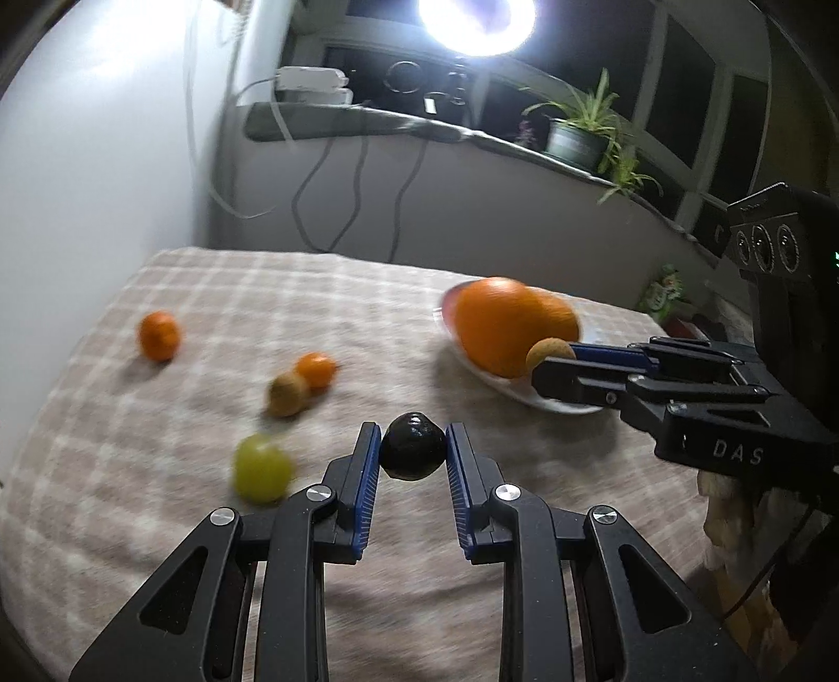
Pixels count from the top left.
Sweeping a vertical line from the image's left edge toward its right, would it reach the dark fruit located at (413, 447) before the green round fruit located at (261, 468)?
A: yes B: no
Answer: B
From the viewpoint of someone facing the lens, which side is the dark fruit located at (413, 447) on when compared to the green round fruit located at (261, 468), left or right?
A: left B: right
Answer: A
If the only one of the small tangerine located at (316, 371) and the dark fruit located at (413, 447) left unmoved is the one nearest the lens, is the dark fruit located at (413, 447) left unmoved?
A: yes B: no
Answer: A
